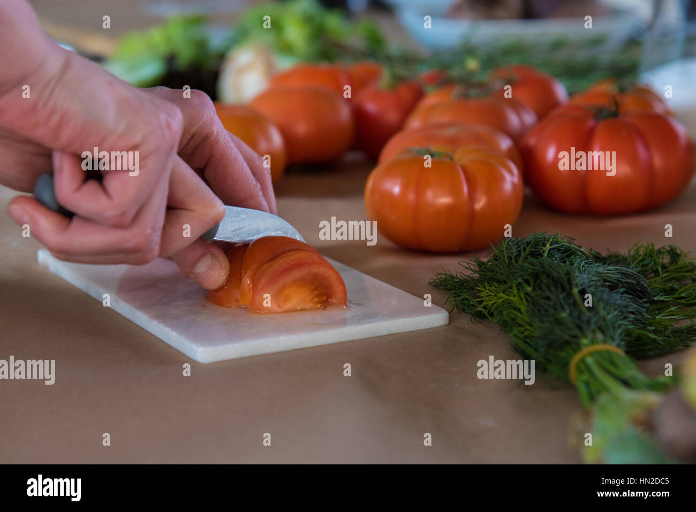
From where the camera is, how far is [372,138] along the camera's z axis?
2426mm

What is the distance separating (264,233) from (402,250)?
0.41m

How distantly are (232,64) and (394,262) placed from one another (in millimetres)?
1582

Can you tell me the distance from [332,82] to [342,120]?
32cm

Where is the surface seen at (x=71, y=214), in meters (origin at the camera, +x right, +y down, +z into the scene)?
(-0.36, -0.05, 1.04)

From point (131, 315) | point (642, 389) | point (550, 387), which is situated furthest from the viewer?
point (131, 315)

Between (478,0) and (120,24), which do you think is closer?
(478,0)

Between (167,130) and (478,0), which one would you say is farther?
(478,0)

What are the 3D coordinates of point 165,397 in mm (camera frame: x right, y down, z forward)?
(-234, 182, 1016)

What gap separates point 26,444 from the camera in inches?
35.7

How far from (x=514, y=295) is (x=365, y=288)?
29 cm

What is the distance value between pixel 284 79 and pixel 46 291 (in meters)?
1.40

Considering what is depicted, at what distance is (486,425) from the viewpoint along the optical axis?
941 millimetres

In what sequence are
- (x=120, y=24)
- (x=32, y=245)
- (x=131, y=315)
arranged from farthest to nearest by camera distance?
(x=120, y=24) > (x=32, y=245) > (x=131, y=315)

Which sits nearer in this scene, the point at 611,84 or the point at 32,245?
the point at 32,245

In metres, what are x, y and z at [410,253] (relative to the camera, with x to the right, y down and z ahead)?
(0.13, -0.01, 1.65)

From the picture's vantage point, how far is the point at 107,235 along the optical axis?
100 cm

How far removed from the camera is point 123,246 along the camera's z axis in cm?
101

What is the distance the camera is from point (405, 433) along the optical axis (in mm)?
923

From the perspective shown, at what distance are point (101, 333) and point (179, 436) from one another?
369 millimetres

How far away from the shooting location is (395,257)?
64.0 inches

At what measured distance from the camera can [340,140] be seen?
7.57 ft

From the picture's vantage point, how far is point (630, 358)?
108 centimetres
